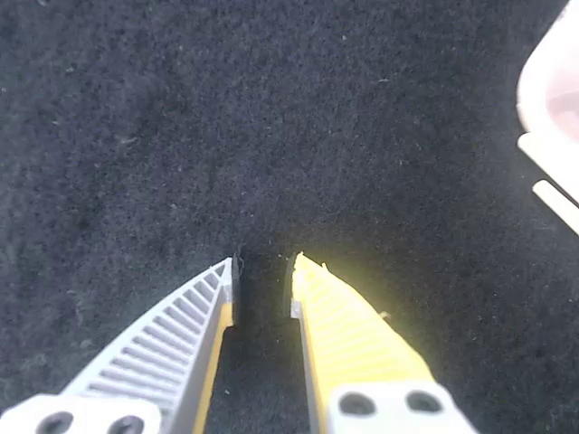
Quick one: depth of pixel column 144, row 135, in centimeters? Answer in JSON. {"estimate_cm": 11.9}
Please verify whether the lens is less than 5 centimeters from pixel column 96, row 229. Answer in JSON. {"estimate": false}
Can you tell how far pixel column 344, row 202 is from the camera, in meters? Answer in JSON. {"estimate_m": 0.126}
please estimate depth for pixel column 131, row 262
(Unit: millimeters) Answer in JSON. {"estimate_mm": 120}
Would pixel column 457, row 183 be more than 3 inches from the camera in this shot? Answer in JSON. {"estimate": true}
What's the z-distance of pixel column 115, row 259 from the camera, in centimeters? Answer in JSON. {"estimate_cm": 11.9}
